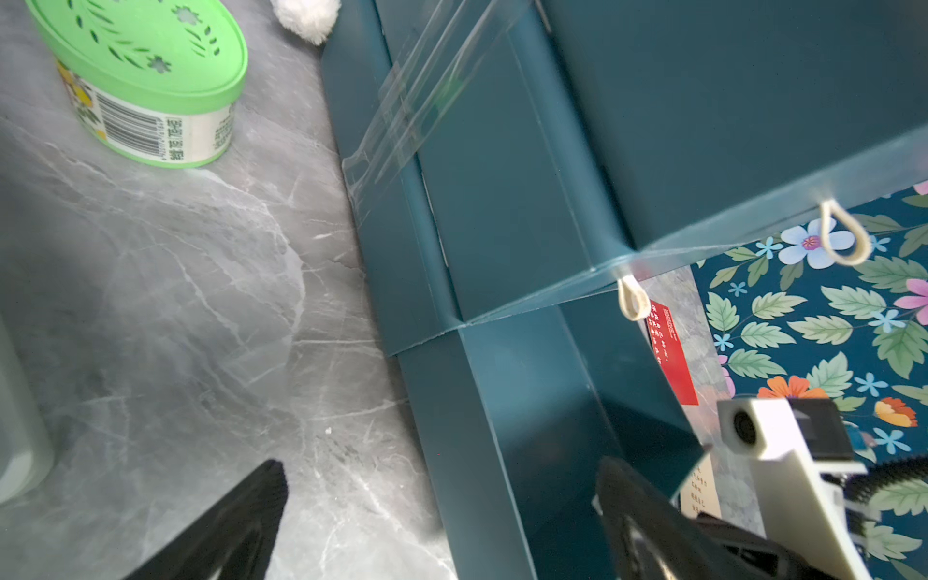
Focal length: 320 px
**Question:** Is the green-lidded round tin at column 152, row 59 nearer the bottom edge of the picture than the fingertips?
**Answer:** No.

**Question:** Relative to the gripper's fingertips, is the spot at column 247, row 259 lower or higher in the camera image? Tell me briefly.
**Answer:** The spot at column 247, row 259 is higher in the camera image.

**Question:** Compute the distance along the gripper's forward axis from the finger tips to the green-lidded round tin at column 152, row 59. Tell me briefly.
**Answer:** Looks like 9.4cm.

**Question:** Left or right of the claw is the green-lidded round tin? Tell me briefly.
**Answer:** Confirmed: left.

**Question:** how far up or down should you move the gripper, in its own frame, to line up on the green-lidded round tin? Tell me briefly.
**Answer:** Just 10.8cm up.

